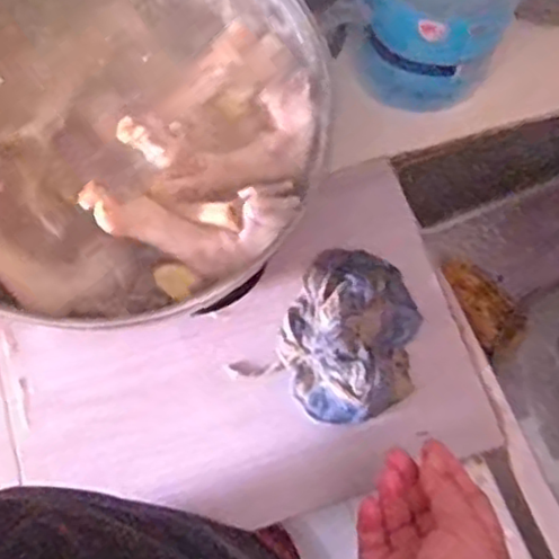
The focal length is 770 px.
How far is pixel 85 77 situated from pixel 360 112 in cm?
27.7

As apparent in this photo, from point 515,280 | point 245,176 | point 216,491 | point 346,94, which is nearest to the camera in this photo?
point 245,176

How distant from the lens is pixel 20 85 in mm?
562

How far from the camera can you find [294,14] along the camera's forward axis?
1.915ft

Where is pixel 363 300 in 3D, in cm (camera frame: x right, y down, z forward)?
(7.1, 1.7, 66.4)

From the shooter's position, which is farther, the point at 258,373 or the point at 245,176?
the point at 258,373

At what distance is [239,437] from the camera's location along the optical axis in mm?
651

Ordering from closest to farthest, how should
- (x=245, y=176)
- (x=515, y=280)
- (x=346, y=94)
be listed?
(x=245, y=176), (x=346, y=94), (x=515, y=280)

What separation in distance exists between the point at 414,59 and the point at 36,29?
0.31 meters

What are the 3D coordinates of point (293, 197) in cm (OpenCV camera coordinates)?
(1.0, -5.7, 54.0)

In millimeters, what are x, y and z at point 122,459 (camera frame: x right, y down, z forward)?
(-130, 147, 647)

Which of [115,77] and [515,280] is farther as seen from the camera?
[515,280]

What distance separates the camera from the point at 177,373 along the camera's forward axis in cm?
66.2

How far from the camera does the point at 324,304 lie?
2.171ft

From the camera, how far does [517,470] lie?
2.247ft

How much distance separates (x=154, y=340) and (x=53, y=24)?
0.27m

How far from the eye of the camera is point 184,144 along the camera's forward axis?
55.7cm

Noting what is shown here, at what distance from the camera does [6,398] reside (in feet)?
2.15

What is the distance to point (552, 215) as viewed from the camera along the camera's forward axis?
1007 mm

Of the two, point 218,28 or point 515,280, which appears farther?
point 515,280

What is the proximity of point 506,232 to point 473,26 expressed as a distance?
0.45 m

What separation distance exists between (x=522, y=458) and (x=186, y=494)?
0.29m

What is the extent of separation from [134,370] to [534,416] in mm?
585
